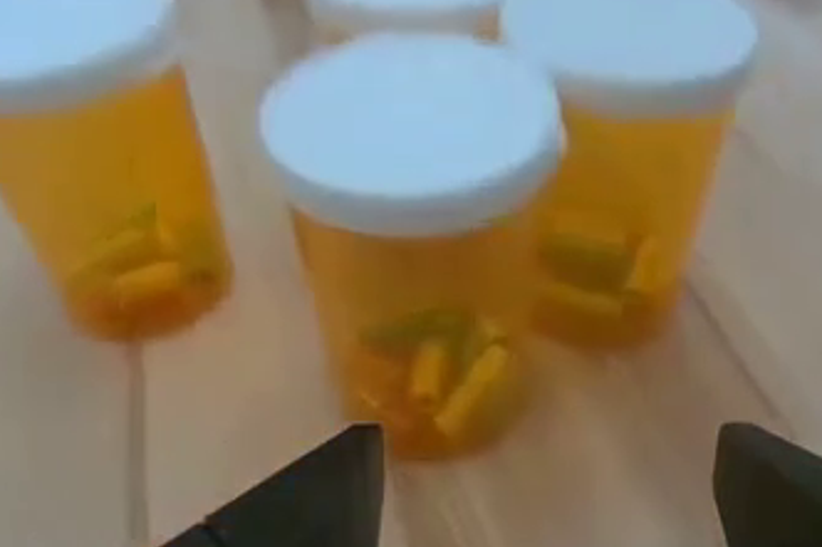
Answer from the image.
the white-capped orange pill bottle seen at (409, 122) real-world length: 0.075 m.
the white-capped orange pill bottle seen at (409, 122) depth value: 0.117 m.
